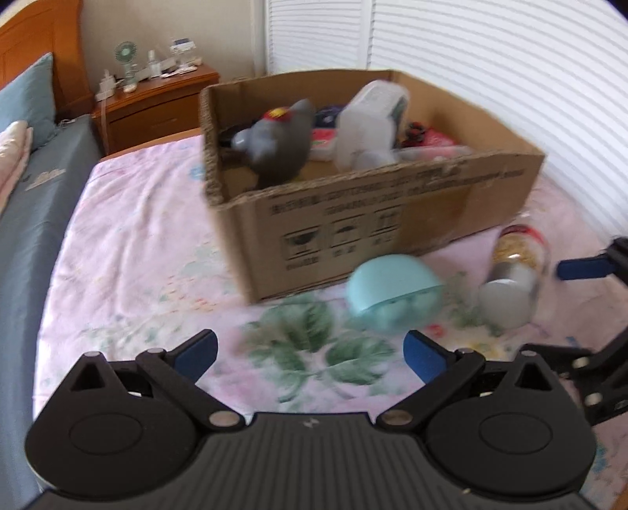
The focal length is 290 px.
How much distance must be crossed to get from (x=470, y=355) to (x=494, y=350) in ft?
0.305

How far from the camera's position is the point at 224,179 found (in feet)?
0.773

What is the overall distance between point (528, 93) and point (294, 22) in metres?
0.967

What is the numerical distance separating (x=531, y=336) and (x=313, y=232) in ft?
0.553

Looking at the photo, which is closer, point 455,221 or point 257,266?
point 257,266

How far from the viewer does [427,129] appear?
24.3 cm

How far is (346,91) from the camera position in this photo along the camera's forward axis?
0.332 metres

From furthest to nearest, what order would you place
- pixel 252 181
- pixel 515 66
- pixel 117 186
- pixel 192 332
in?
pixel 515 66 > pixel 117 186 > pixel 252 181 > pixel 192 332

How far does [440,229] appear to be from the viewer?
186 mm

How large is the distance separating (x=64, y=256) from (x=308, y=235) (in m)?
0.235

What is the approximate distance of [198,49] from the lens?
1031 mm

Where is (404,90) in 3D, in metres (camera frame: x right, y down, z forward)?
(0.084, -0.155, 0.219)

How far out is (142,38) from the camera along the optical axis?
2.752ft

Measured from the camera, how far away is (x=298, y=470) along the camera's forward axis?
0.145 ft

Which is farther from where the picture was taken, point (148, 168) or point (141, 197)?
point (148, 168)

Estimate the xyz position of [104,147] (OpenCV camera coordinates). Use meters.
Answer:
(-0.740, -0.415, 0.798)

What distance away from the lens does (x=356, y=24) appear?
0.623 m

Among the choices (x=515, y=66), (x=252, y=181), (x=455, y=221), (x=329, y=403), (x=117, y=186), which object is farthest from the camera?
(x=515, y=66)

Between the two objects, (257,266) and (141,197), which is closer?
(257,266)

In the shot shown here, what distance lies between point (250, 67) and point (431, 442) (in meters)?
1.615

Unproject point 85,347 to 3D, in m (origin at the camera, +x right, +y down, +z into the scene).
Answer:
(-0.151, 0.057, 0.148)

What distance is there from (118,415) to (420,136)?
0.275 metres

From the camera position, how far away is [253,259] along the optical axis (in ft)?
0.473
